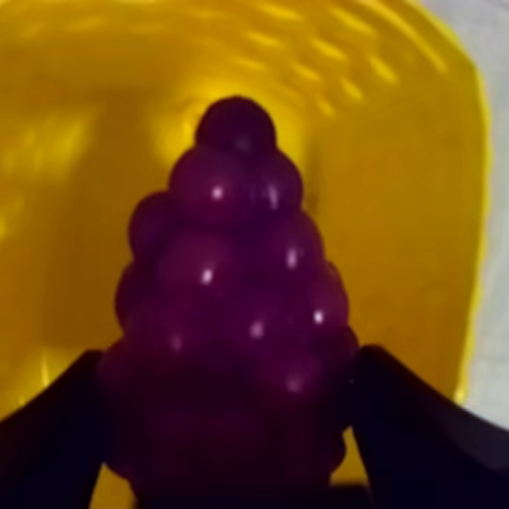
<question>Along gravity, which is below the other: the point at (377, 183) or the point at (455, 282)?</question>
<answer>The point at (377, 183)</answer>
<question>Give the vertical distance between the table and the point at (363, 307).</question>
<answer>Approximately 5.1 cm</answer>
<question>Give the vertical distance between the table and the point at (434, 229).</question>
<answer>Approximately 9.1 cm</answer>
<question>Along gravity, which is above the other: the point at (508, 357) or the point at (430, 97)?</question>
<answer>The point at (430, 97)</answer>
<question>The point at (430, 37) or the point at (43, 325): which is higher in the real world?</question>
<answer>The point at (430, 37)</answer>
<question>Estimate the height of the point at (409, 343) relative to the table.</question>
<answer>Approximately 8.5 cm</answer>
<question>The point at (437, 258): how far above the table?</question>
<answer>Approximately 9.4 cm</answer>
